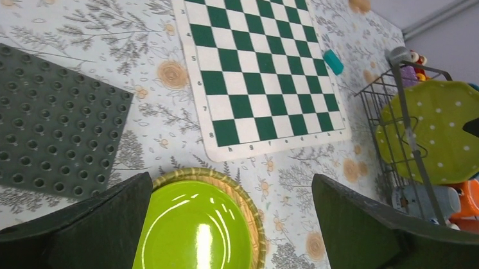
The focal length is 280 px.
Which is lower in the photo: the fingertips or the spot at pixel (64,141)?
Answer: the fingertips
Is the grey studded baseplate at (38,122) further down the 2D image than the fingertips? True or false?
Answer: false
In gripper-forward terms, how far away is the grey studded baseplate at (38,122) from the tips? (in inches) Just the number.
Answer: 3.9
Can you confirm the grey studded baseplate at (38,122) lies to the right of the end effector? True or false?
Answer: false
